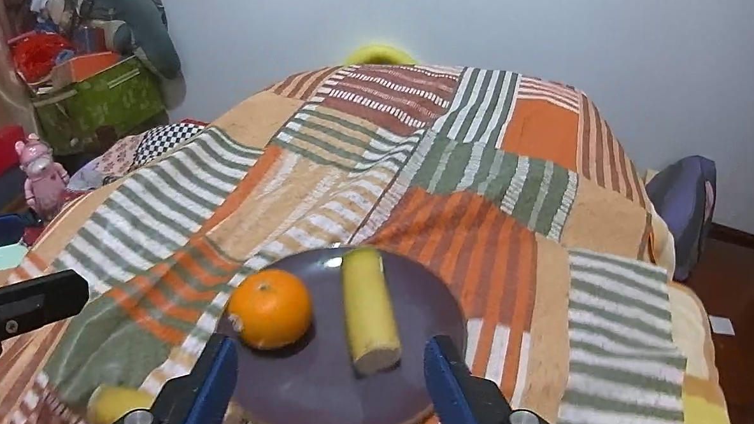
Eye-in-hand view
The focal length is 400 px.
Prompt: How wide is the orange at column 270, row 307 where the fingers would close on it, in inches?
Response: Looks like 2.4 inches.

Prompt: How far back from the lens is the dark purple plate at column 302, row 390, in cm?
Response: Roughly 27.1 centimeters.

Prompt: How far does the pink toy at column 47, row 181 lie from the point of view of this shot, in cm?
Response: 83.0 centimeters or so.

